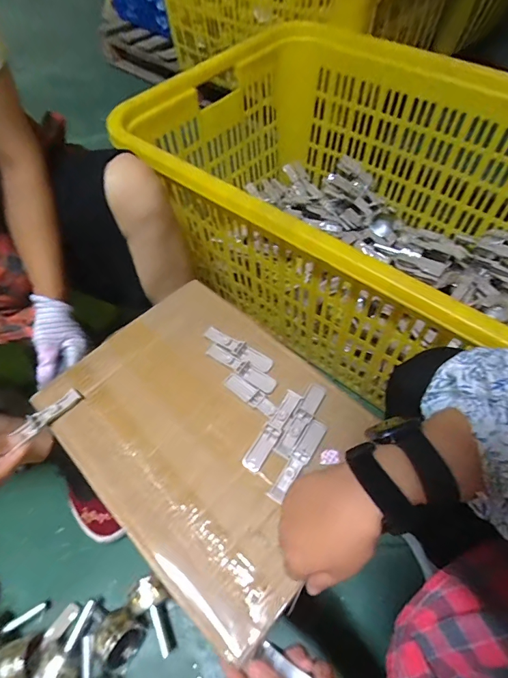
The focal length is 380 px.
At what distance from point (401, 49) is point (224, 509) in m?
0.943

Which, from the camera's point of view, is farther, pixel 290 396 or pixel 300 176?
pixel 300 176

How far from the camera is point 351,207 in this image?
1006 mm

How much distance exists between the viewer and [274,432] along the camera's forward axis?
43.4cm

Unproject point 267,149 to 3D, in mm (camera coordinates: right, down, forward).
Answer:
(37, -526, 1067)

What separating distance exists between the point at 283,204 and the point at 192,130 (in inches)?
12.39

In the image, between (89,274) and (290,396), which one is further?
(89,274)

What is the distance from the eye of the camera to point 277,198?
1050 millimetres

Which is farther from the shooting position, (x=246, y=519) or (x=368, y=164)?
(x=368, y=164)

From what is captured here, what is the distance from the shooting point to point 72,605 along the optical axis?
1.978ft

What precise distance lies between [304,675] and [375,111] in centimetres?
103.8

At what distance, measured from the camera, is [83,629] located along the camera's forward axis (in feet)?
1.873

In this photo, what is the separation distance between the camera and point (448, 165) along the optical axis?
2.841ft

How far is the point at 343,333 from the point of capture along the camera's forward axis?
2.159ft

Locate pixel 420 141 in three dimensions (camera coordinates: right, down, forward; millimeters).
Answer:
(376, -445, 869)

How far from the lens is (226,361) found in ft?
1.609

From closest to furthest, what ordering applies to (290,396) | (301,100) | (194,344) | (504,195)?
(290,396) < (194,344) < (504,195) < (301,100)

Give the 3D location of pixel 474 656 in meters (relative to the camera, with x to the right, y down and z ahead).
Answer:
(0.200, 0.287, 0.348)

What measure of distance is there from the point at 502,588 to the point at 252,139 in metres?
1.015

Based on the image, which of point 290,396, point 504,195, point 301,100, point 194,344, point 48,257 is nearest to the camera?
point 290,396

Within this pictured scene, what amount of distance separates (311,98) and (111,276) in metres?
0.730

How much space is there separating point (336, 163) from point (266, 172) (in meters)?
0.197

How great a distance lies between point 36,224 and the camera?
1.818ft
